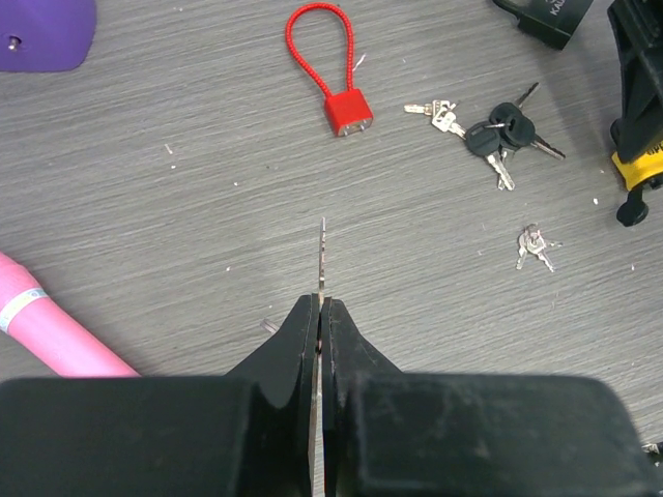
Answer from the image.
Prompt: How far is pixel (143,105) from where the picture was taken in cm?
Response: 39cm.

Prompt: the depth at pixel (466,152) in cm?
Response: 39cm.

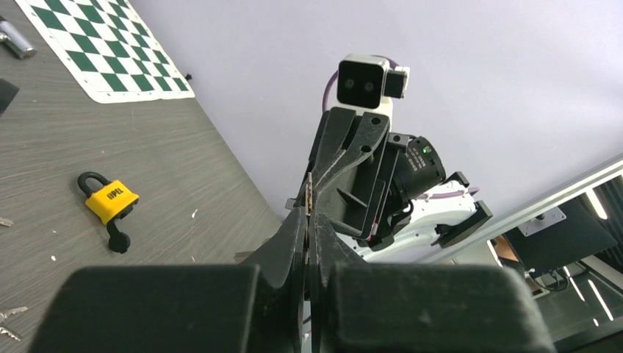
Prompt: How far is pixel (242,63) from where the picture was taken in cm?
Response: 79cm.

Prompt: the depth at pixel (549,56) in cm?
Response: 70cm.

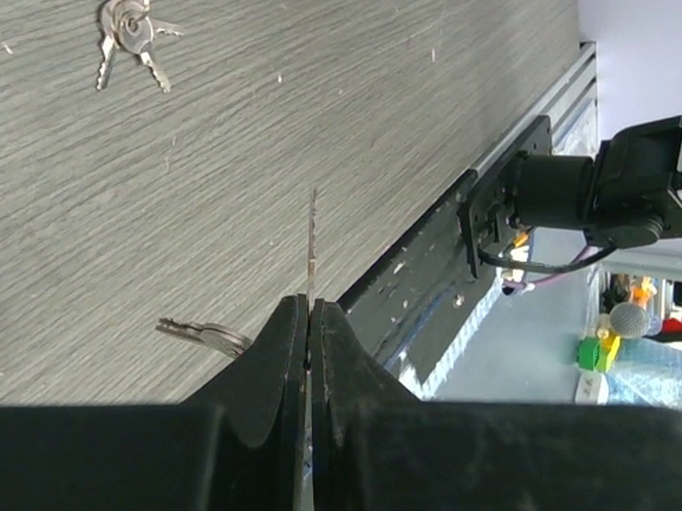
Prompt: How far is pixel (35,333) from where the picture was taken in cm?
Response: 20cm.

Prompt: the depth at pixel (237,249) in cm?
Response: 27cm.

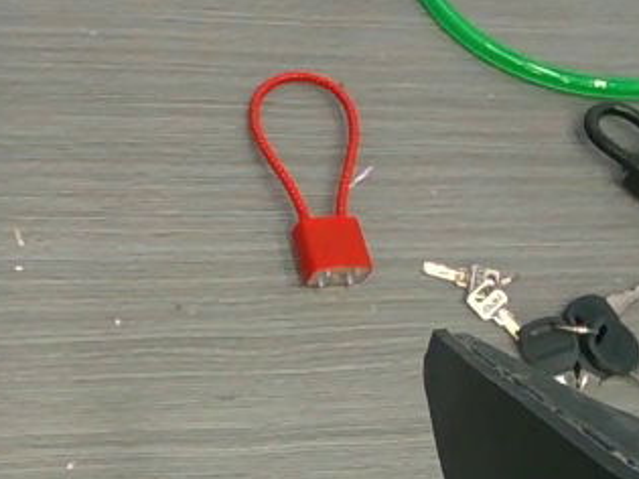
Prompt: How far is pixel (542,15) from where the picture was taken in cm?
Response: 60cm.

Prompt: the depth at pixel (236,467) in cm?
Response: 39cm.

